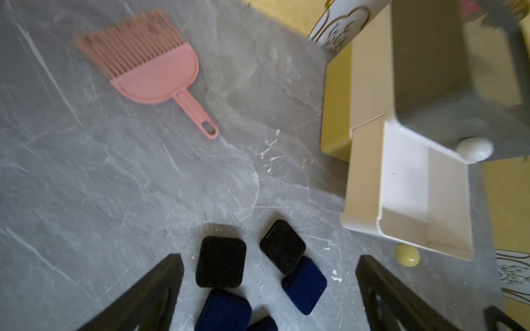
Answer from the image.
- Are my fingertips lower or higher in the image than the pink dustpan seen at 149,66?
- Lower
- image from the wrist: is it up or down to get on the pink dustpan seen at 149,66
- Up
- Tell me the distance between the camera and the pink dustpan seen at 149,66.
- 0.259 m
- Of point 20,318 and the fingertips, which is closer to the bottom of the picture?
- Point 20,318
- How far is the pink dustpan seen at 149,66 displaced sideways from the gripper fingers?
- Left 0.164 m
